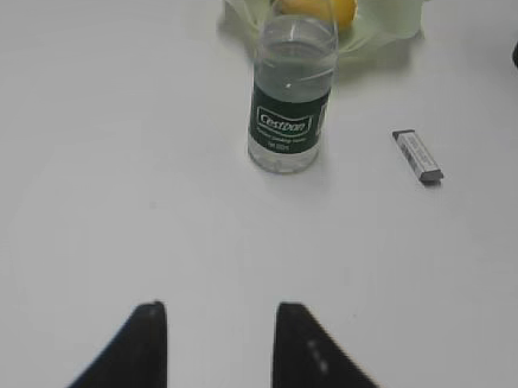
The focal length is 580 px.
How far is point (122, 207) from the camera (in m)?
0.449
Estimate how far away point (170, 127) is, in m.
0.510
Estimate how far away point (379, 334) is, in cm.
38.4
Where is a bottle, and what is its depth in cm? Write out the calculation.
Position in the image: (296, 49)
Edges: (256, 51), (335, 67)
Size in pixels = sqrt((335 - 256)^2 + (67 - 51)^2) = 81 px
Actual size ≈ 5.6 cm
Distance from the camera = focal length * actual size / size in pixels = 580 * 5.6 / 81 = 40.1 cm
